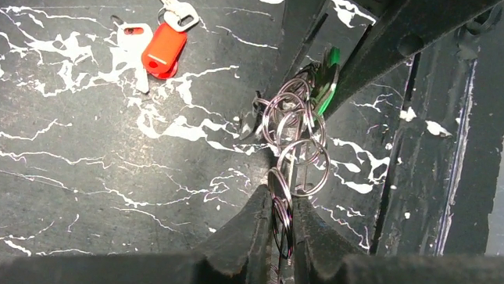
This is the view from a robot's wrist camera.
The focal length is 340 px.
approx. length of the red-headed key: 4 centimeters.
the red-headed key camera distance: 25 centimeters.
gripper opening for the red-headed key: 2 centimeters.
